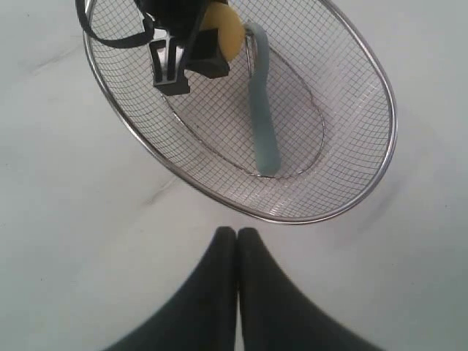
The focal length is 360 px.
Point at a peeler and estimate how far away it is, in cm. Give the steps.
Location: (262, 110)
Edges: (253, 23), (269, 176)
Size in the image = √((269 − 253)² + (176 − 23)²) = 154 px
Real size ≈ 15.9 cm
Distance from the camera = focal length × real size / size in the image = 360 × 15.9 / 154 = 37.2 cm
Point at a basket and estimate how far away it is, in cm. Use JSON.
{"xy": [365, 73], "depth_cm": 34.1}
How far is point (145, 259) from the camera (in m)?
0.344
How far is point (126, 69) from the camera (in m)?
0.372
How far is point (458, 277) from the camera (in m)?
0.362
